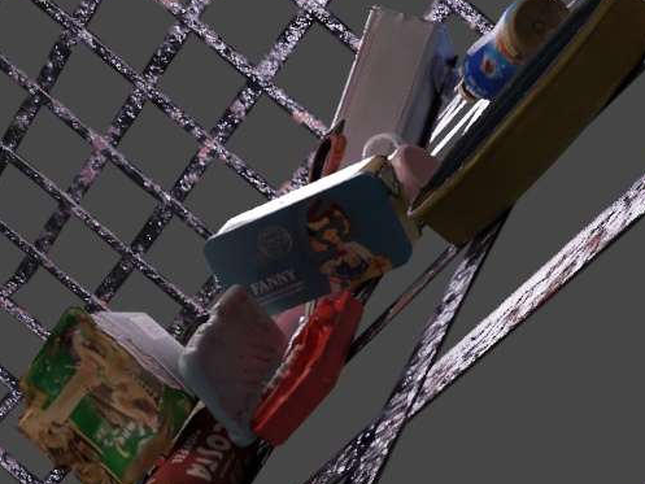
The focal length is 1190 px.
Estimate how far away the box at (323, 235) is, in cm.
100.7
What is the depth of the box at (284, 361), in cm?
89.6
